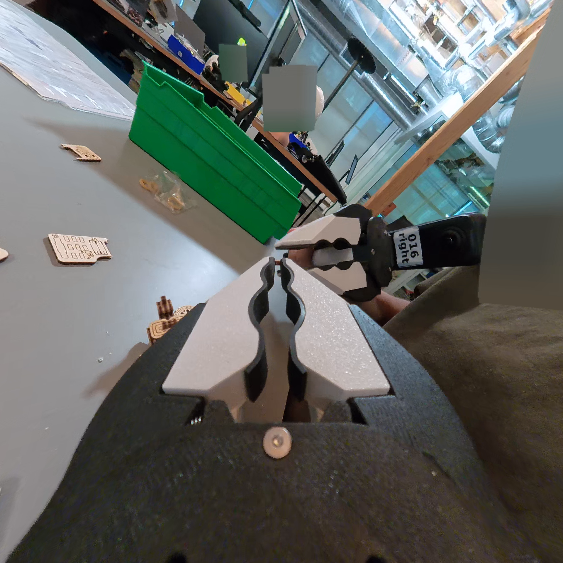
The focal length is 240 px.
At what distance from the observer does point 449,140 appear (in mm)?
2235

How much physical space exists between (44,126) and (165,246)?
0.604 ft

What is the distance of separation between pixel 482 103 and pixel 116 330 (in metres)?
3.137

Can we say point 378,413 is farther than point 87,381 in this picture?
No

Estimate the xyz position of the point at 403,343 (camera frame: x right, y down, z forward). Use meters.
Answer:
(0.144, 0.074, 0.281)

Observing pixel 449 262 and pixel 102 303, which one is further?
pixel 449 262

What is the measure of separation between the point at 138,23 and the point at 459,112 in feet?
8.956

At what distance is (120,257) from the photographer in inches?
7.98

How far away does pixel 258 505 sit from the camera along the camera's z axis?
0.137 feet

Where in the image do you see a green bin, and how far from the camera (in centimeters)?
(213, 158), 36.0 centimeters

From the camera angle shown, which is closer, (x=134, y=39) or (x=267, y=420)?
(x=267, y=420)

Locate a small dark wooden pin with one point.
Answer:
[278,262]

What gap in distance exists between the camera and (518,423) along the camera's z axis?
0.138 metres

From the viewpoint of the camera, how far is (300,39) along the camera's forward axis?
1.044m

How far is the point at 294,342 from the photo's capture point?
0.261ft

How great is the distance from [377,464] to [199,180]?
0.420 metres

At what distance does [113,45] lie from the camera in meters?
2.042

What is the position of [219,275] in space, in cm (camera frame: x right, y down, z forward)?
(-7.4, -0.8, 28.1)

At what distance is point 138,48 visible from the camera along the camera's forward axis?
185.6 centimetres
